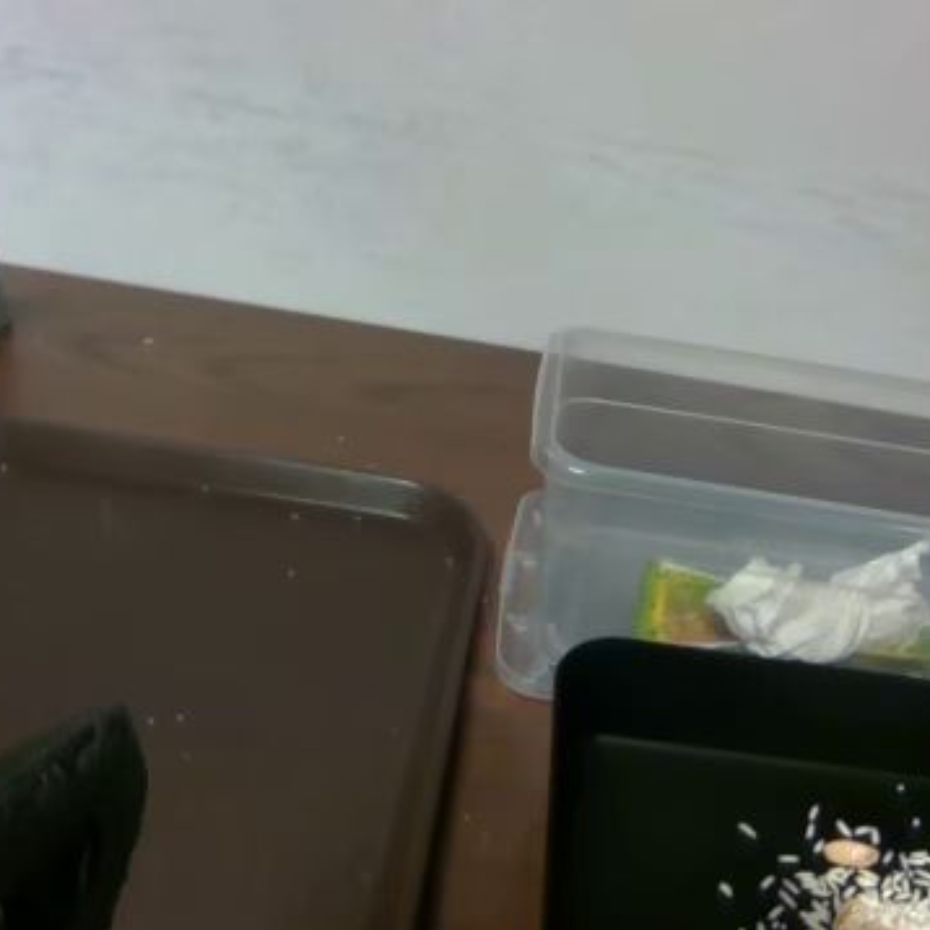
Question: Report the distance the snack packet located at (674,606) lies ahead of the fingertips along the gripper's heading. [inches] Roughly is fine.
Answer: 8 inches

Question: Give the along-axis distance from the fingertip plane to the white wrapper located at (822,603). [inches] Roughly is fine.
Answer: 7 inches

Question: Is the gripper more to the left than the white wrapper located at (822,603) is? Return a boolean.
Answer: true

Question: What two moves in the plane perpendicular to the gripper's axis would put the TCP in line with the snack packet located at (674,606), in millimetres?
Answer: right: 49 millimetres, down: 109 millimetres

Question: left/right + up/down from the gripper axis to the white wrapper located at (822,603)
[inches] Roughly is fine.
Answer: right: 4 inches, down: 4 inches

